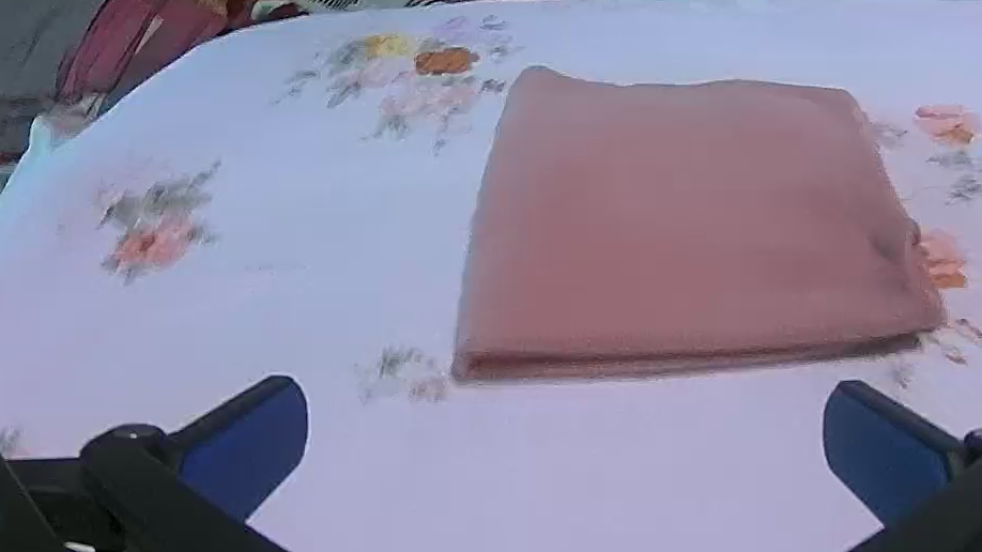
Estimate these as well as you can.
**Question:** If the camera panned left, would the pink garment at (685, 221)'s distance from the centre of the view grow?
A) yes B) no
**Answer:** A

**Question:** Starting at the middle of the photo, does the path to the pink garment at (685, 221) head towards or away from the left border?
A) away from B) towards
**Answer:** A

